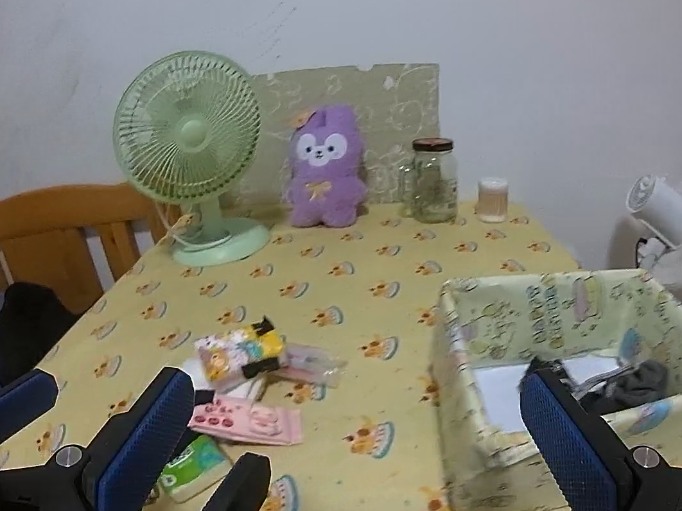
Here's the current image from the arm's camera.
1. Were both items moved onto the same ray from the camera without changing their distances, which would be the occluder, the purple plush or the pink packet at (247, 424)?
The pink packet.
2. If the purple plush's image x-coordinate (increasing rightward) were mistakenly reported using the green tissue pack's, would the value be too large or too small?
Too small.
3. If a text caption were centered exactly between the green tissue pack and the purple plush, on which side of the caption would the green tissue pack be: right or left?
Left.
4. Viewed upside down, would the green fan look lower in the photo than the yellow-and-pink packet at (237, 354)?
Yes.
5. Measuring x from the photo's centre, increasing to the left, is the yellow-and-pink packet at (237, 354)'s horizontal error positive or negative?
Positive.
